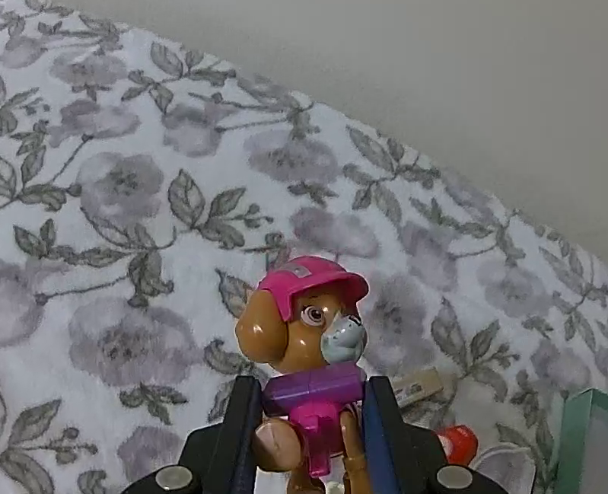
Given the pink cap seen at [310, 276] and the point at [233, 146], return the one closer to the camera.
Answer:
pink cap seen at [310, 276]
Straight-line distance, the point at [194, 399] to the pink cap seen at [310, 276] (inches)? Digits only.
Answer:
5.7
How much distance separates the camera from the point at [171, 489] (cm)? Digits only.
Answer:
7.1
